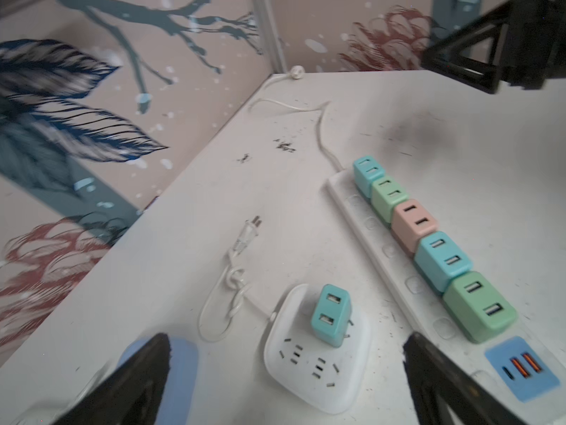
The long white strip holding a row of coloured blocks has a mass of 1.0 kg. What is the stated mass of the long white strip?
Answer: 1.0 kg
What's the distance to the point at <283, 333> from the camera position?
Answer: approximately 11.3 inches
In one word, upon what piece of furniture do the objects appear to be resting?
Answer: Table
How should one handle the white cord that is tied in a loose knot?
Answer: One should lift it gently and avoid pulling the knot tight, so as not to strain the cord.
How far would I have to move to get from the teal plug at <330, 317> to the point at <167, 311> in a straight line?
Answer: approximately 10.4 inches
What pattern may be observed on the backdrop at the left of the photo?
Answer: The backdrop bears a printed pattern of dark blue leaves, branches and reddish plant shapes.
